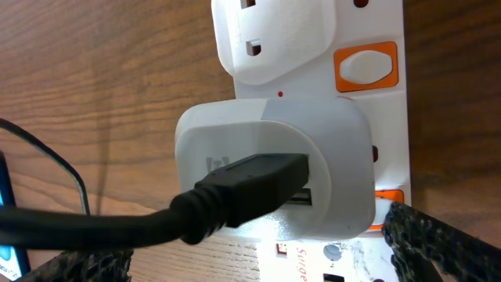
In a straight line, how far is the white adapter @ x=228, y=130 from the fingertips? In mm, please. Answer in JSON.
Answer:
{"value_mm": 41}
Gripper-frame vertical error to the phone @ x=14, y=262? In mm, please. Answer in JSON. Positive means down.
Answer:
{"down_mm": 181}
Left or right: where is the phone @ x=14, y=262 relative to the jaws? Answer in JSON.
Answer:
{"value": "left"}
